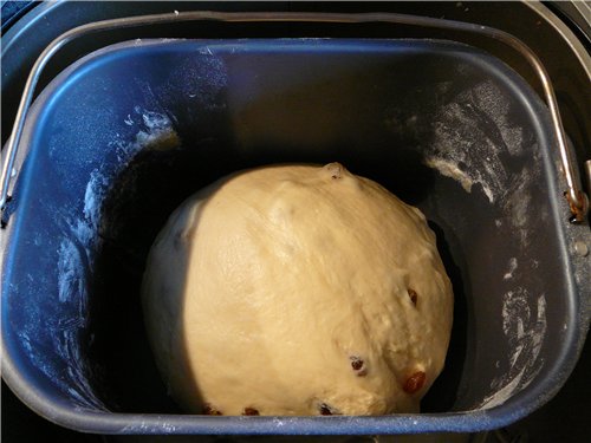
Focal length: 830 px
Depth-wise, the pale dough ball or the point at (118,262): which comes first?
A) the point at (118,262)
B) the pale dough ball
B

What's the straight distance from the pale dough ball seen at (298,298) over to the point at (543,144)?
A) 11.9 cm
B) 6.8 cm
A

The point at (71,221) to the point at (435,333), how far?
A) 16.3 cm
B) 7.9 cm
A

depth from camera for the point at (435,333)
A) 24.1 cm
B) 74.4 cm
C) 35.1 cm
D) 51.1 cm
C

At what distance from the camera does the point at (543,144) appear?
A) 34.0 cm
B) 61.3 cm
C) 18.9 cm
A

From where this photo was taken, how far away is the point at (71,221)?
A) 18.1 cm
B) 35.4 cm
B

